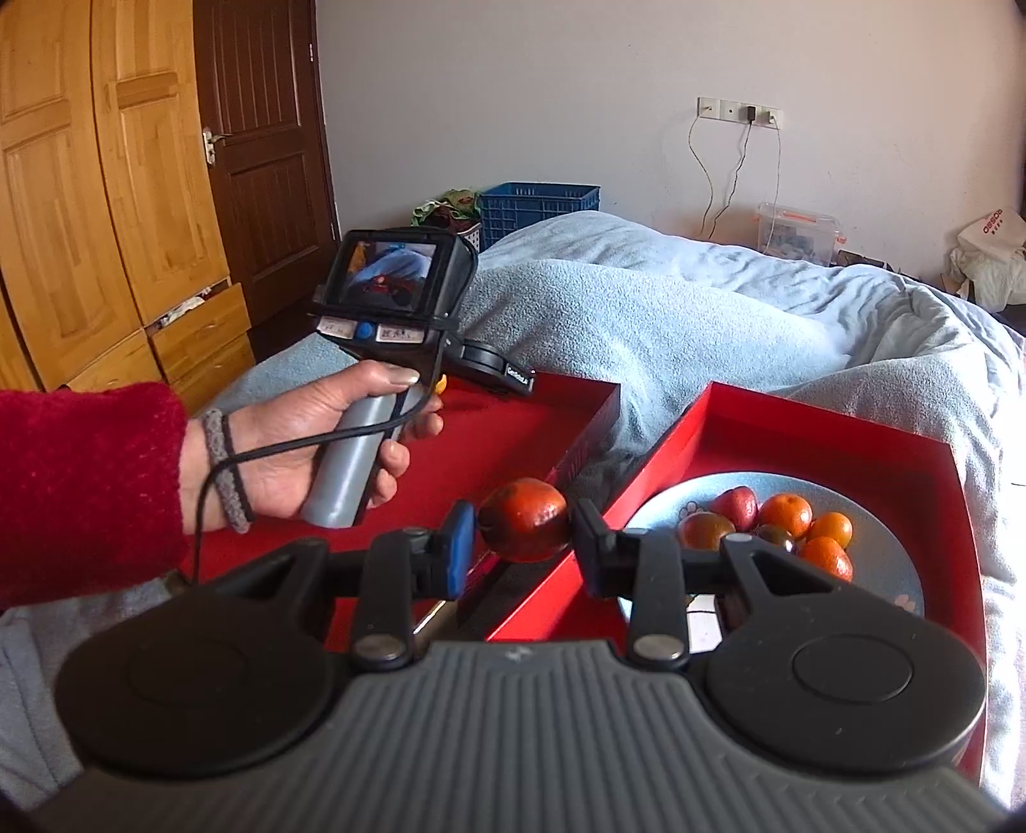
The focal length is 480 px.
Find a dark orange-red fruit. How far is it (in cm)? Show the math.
Pixel: (524, 528)
Edge pixels: (521, 479), (525, 563)
Span in pixels = √((525 − 521)² + (563 − 479)²) = 84 px
Real span ≈ 2.4 cm
Depth = focal length × real span ÷ span in pixels = 480 × 2.4 ÷ 84 = 13.7 cm
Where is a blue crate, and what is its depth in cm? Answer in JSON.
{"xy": [538, 205], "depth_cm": 181.3}
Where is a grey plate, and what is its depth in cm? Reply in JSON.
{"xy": [891, 564], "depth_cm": 22.6}
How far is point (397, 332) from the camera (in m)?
0.263
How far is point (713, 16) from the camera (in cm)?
135.0
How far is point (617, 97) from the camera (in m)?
1.696
